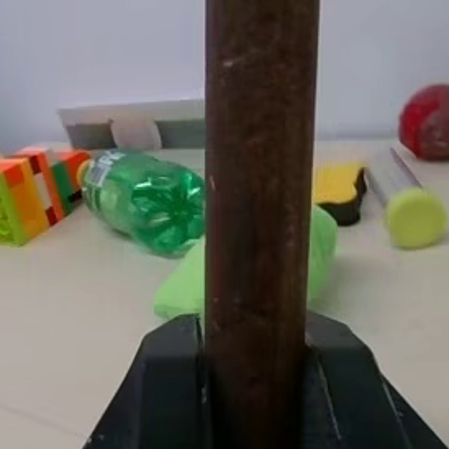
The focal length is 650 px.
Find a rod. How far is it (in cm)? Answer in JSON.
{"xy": [263, 126], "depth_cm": 7.0}
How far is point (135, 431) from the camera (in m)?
0.068
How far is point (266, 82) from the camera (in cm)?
6.9
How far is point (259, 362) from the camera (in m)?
0.075
